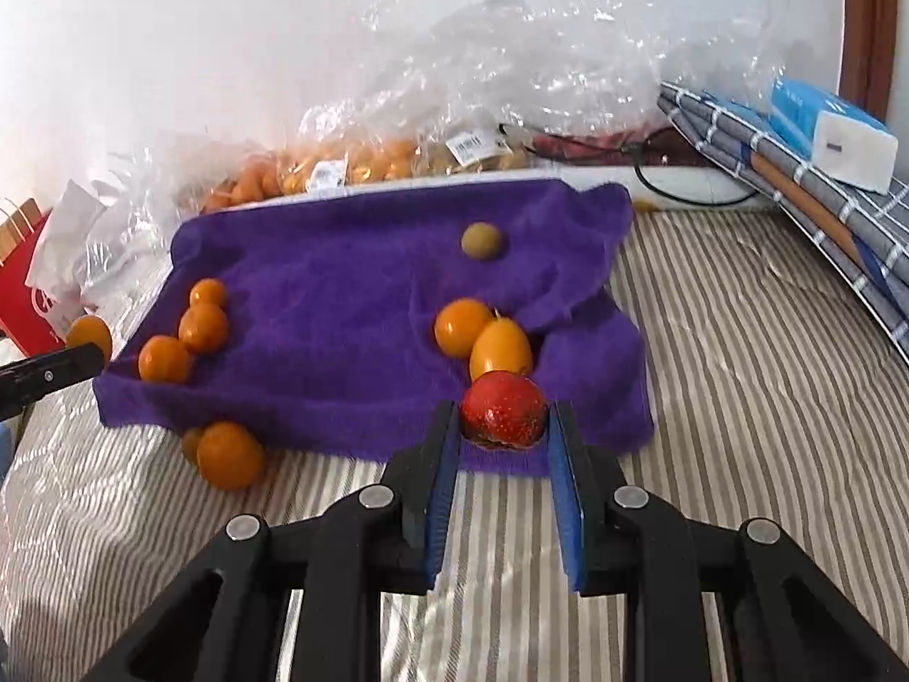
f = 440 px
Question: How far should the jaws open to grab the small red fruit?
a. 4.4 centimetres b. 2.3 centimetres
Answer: b

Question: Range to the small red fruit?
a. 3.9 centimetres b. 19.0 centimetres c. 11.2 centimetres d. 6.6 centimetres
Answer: c

